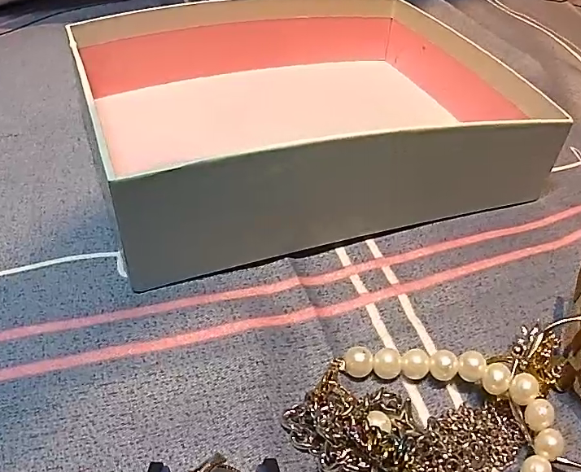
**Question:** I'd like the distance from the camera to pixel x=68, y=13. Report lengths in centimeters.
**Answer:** It's about 34.8 centimeters away.

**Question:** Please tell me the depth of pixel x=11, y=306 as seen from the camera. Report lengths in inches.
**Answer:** Approximately 6.0 inches.

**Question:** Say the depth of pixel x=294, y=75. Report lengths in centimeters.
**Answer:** It's 28.8 centimeters away.

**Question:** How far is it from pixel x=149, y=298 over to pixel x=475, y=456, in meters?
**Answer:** They're about 0.116 meters apart.

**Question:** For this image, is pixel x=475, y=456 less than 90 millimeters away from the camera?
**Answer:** No

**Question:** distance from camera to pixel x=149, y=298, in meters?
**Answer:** 0.162 meters or so.

